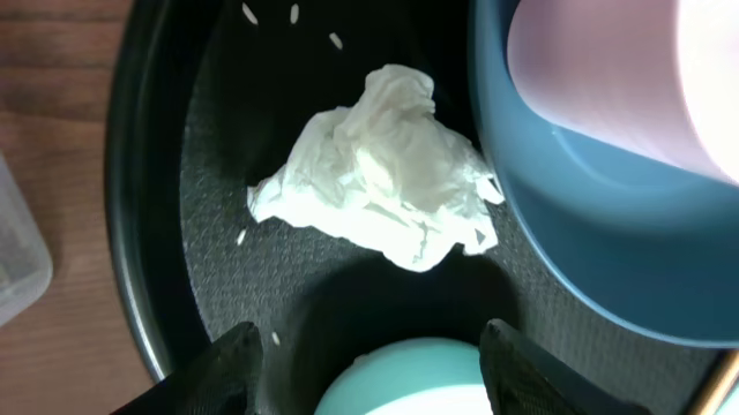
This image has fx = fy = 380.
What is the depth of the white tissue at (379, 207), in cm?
13.3
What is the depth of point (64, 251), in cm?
14.0
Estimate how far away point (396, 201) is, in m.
0.126
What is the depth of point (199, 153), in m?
0.133
